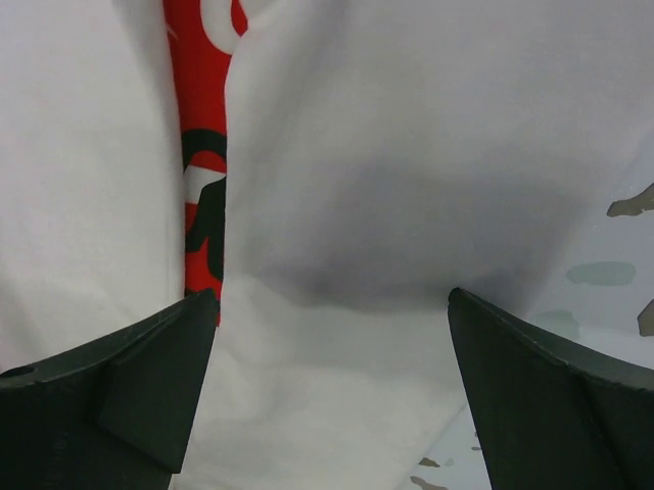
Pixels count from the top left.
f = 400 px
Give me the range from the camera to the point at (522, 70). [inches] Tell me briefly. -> From the lens, the point at (522, 70) is about 4.3 inches away.
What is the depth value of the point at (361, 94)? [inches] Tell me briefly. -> The estimated depth of the point at (361, 94) from the camera is 4.7 inches.
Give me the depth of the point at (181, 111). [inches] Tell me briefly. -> The distance from the camera to the point at (181, 111) is 5.3 inches.
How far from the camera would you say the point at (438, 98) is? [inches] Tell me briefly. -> The point at (438, 98) has a depth from the camera of 4.6 inches.
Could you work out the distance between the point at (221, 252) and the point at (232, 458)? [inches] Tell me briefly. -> The real-world distance between the point at (221, 252) and the point at (232, 458) is approximately 5.8 inches.
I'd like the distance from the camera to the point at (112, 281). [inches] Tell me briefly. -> Looking through the camera, the point at (112, 281) is about 7.4 inches away.
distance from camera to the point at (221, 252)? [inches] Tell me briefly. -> The distance from the camera to the point at (221, 252) is 6.3 inches.
